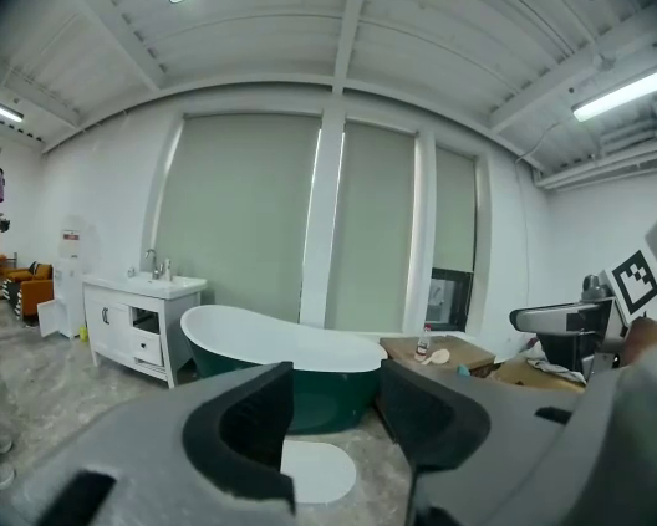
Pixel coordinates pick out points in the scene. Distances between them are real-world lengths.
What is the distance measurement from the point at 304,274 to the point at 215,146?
1.583 meters

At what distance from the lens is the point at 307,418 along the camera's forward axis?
86.5cm

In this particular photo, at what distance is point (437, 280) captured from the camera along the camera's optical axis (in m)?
1.863

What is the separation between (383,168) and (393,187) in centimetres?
21.4

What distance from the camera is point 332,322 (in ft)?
5.547

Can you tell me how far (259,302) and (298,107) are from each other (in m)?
1.937

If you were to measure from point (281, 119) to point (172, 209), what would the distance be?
1404 millimetres

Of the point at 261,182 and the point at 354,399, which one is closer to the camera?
the point at 354,399

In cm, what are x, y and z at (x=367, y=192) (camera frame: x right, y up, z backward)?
(36.9, 68.0, -171.3)

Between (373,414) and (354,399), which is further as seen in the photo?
(373,414)

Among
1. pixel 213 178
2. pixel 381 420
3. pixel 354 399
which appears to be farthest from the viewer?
pixel 213 178

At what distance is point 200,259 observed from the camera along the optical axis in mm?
1567

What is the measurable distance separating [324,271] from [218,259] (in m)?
0.973

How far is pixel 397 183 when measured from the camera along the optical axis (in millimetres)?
1735

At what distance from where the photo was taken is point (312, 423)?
0.880 meters

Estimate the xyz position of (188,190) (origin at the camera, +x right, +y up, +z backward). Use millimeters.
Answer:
(-1372, 717, -1558)

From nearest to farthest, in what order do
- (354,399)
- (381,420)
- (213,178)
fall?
(354,399)
(381,420)
(213,178)

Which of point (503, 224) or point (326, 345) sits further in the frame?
point (503, 224)

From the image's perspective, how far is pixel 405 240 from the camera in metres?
1.740

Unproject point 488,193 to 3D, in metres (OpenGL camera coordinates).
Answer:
(1.768, 0.802, -1.638)

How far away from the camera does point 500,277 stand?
159.4 centimetres

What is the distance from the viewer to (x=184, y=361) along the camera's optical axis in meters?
1.153

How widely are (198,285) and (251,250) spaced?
1.748 ft
